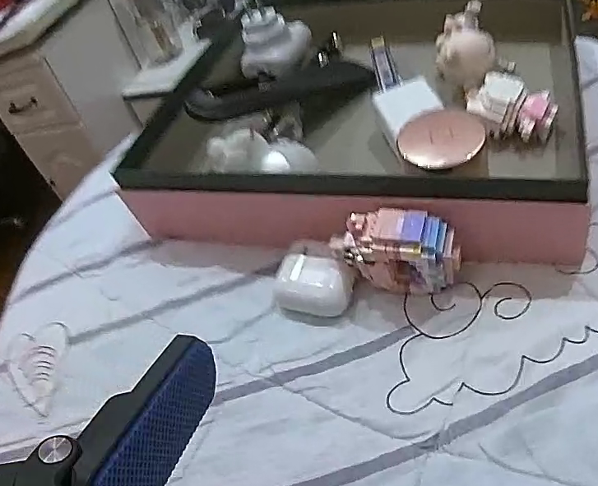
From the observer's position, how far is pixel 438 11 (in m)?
0.379

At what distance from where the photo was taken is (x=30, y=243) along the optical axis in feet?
5.539

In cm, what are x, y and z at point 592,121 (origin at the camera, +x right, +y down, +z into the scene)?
(19.2, -8.0, 28.7)

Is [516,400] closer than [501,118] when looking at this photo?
Yes

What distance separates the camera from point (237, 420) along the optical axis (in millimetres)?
246

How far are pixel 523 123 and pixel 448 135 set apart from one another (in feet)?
0.234

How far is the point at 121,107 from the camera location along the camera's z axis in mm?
1179

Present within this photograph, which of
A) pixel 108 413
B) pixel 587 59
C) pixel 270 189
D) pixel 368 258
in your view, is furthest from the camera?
pixel 587 59

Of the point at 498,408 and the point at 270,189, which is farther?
the point at 270,189

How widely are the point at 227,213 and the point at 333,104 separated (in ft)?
0.446

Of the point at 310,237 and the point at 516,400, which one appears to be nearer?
the point at 516,400

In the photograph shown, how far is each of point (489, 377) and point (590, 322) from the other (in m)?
0.057

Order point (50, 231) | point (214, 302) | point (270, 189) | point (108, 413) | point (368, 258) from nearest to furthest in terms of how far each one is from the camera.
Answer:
point (108, 413)
point (368, 258)
point (270, 189)
point (214, 302)
point (50, 231)

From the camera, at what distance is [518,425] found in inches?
7.72

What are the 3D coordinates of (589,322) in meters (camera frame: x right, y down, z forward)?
(0.136, 0.041, 0.212)

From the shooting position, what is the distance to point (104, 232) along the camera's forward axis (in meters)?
0.370

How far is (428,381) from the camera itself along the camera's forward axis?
0.226 metres

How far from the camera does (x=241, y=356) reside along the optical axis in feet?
0.880

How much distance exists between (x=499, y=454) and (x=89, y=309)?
0.874 ft

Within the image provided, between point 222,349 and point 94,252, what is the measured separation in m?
0.148

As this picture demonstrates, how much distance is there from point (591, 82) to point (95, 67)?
107.9cm

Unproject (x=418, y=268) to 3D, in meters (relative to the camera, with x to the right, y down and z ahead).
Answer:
(0.056, 0.012, 0.237)

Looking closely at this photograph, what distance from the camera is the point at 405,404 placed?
0.732ft
